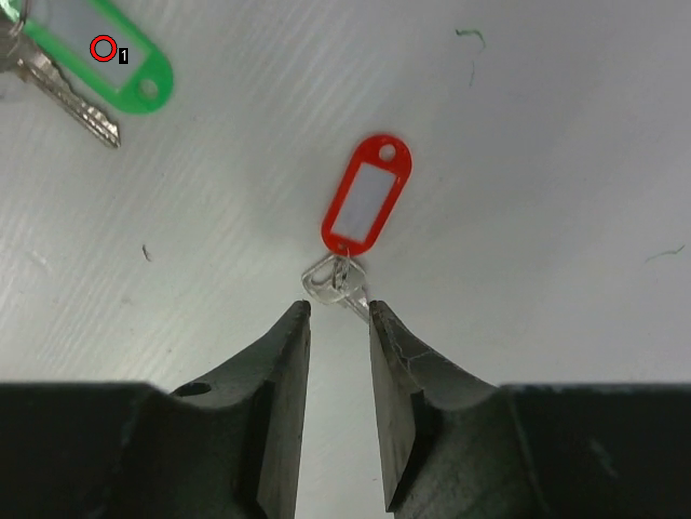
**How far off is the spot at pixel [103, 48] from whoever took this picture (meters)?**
Roughly 0.121 m.

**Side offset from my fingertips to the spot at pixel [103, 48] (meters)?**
0.068 m to the left.

